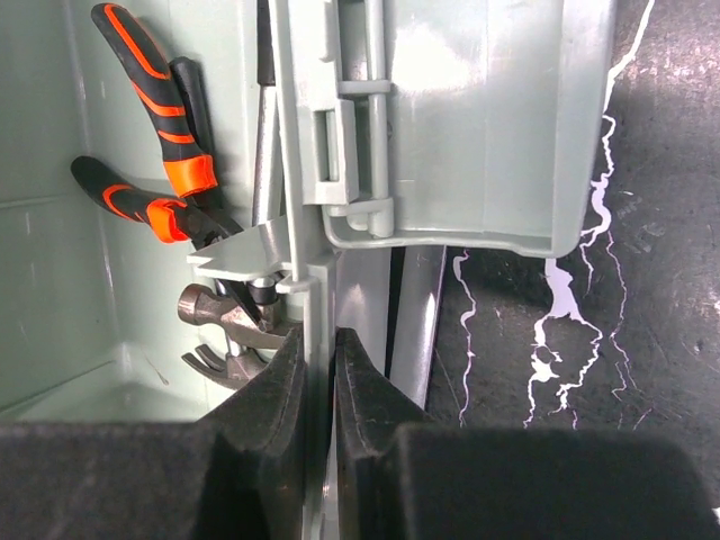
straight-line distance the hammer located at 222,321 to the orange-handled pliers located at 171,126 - 3.6 inches.
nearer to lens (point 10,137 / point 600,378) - Point 600,378.
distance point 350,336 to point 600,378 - 4.5 inches.
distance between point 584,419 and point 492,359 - 1.6 inches.
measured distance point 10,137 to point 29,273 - 2.9 inches.
